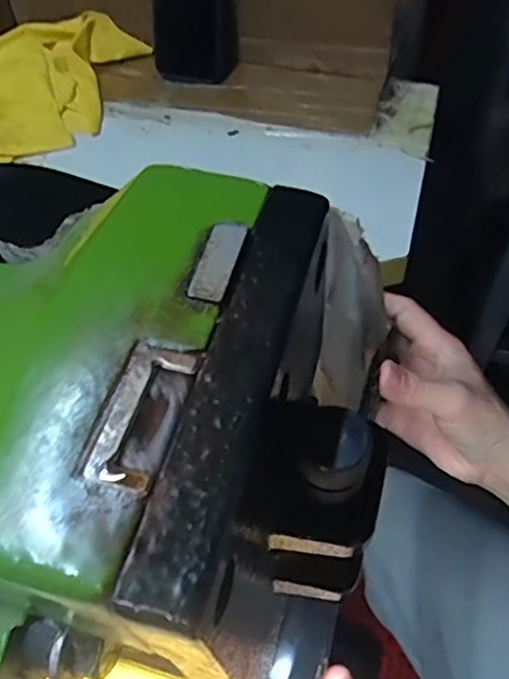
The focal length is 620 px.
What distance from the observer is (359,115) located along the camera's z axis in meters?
0.705

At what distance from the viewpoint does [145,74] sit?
779 millimetres

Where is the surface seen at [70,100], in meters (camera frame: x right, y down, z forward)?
(-0.219, -0.282, 0.748)

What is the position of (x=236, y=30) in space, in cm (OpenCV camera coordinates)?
(-2.1, -36.4, 75.3)

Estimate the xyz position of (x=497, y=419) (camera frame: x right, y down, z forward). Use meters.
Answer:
(0.145, 0.048, 0.374)

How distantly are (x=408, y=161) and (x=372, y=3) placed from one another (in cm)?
18.7

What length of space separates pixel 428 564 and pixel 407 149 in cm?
41.3

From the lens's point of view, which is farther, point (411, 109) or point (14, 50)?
point (14, 50)

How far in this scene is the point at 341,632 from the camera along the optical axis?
1.084m

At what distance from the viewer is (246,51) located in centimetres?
76.4

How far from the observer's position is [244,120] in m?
0.706

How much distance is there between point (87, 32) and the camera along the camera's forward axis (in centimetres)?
76.4

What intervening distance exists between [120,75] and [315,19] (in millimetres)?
245

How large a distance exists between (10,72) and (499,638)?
2.664ft

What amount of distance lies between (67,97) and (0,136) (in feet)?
0.314

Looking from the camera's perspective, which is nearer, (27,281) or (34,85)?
(27,281)

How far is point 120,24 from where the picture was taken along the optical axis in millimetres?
811

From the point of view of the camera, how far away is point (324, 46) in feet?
2.417

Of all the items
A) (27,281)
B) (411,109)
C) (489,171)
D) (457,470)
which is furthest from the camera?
(489,171)

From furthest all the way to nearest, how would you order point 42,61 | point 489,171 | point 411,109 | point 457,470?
point 489,171 > point 42,61 > point 411,109 > point 457,470

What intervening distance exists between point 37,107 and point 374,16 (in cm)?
39.5

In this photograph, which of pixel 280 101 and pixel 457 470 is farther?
pixel 280 101

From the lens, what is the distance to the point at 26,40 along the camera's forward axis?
0.793 m
